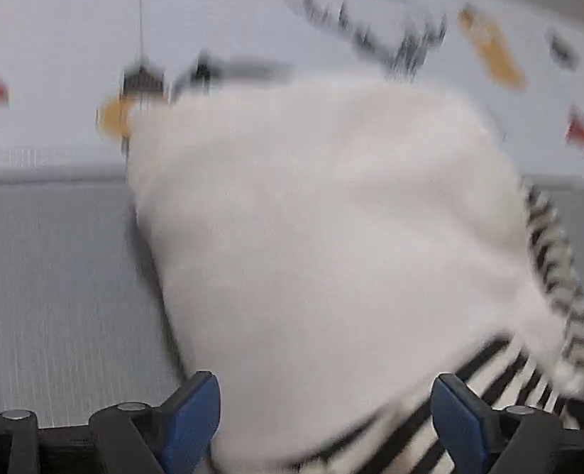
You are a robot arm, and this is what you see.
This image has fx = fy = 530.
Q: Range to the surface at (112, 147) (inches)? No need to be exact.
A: ~12 inches
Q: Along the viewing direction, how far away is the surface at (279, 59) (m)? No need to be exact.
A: ~0.38 metres
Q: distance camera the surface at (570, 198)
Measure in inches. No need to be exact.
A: ~17 inches
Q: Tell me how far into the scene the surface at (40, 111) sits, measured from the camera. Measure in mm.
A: ~289 millimetres
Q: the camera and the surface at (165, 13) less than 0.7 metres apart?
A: yes
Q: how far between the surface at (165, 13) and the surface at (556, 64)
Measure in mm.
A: ~477 millimetres
